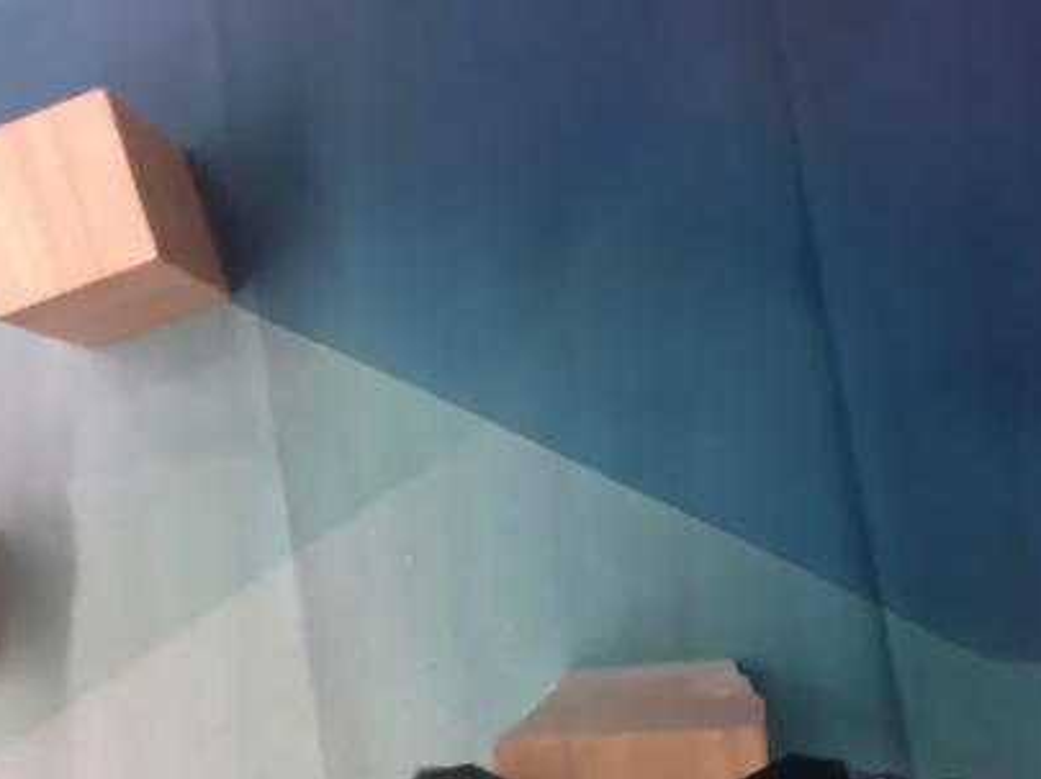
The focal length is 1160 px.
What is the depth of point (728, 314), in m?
0.424
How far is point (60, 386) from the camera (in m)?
0.432
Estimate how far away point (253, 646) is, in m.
0.422
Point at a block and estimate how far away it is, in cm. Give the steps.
Pixel: (73, 191)
Edges: (46, 112), (122, 339)
Apparent size = √((122 − 46)² + (339 − 112)²) = 239 px
Physical size ≈ 8.1 cm
Depth = focal length × physical size / apparent size = 1160 × 8.1 / 239 = 39.3 cm
